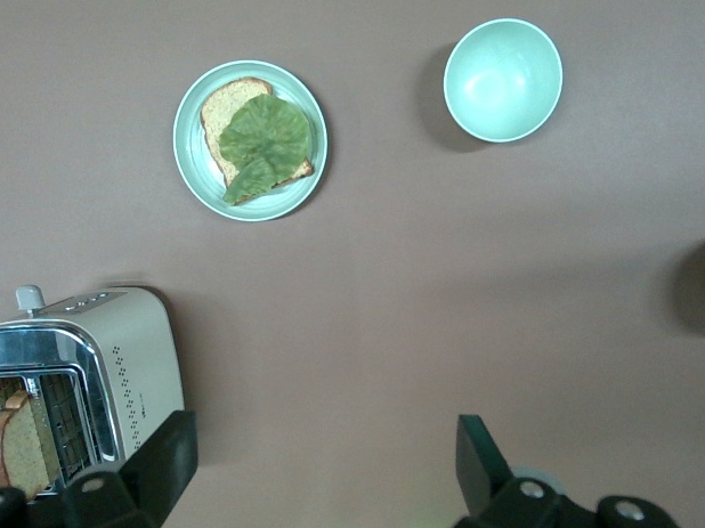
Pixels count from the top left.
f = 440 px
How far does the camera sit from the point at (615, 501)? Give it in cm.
That's 10.0 centimetres.
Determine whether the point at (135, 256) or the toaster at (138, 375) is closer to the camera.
The toaster at (138, 375) is nearer.
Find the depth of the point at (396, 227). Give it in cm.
Roughly 59.8 centimetres from the viewpoint.
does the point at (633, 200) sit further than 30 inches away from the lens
no
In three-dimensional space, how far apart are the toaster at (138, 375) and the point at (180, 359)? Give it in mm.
About 120 millimetres, straight-line.
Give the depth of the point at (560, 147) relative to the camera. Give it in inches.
Maybe 22.4 inches.
